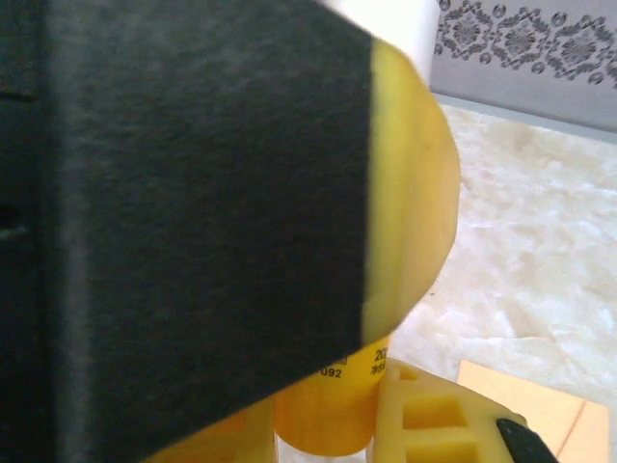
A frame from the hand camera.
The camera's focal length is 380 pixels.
deeper object, pixel x=415, y=375 vs pixel x=540, y=397: Pixel x=540, y=397.
pixel x=599, y=288 distance to camera: 0.339 meters.
pixel x=459, y=380 camera range: 0.315 meters.
